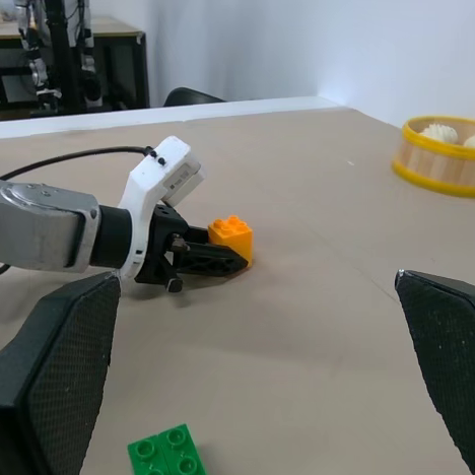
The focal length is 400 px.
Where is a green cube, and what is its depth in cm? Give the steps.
Position in the image: (160, 462)
Endpoints: (133, 470), (198, 454)
Size in the image = √((198 - 133)² + (470 - 454)²) = 67 px
Actual size ≈ 3.2 cm
Depth = focal length × actual size / size in the image = 400 × 3.2 / 67 = 19.1 cm
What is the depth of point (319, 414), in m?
0.24
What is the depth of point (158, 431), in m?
0.23
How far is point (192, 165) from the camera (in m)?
0.30
